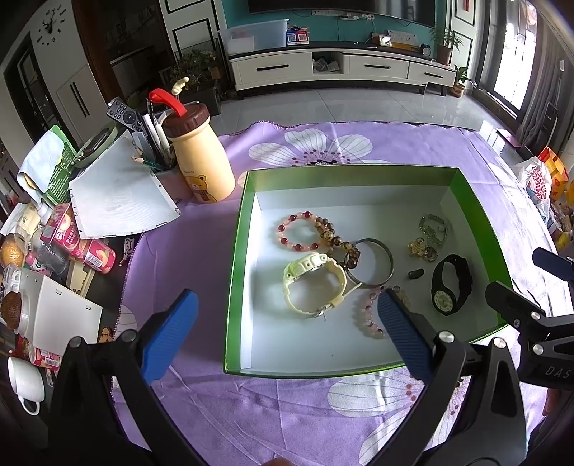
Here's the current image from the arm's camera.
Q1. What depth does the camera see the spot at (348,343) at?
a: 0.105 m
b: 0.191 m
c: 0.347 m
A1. b: 0.191 m

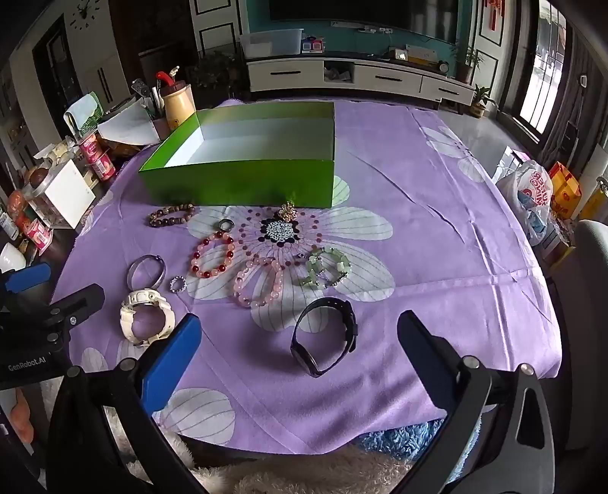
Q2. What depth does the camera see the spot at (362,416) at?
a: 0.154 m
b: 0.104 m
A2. a: 0.154 m

